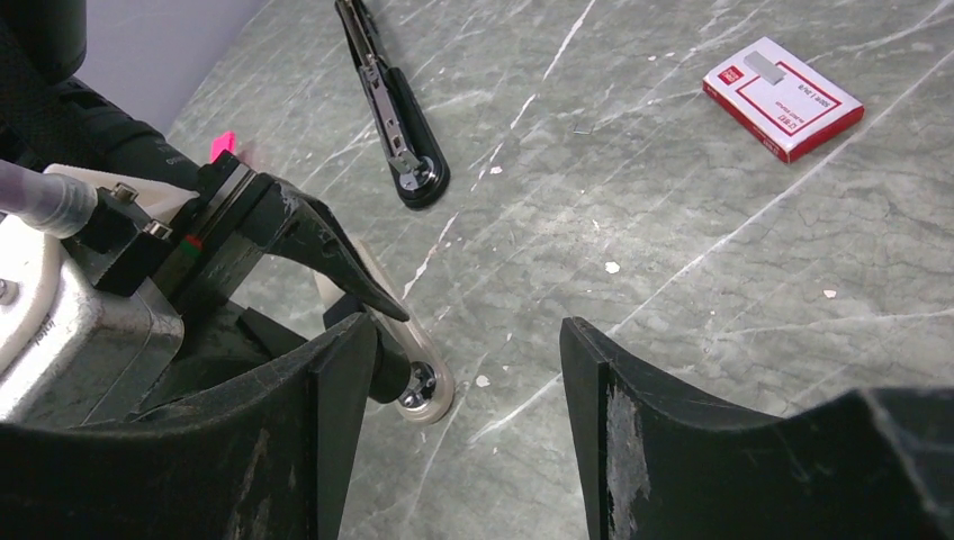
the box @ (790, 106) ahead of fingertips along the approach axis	14 centimetres
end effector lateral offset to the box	right: 16 centimetres
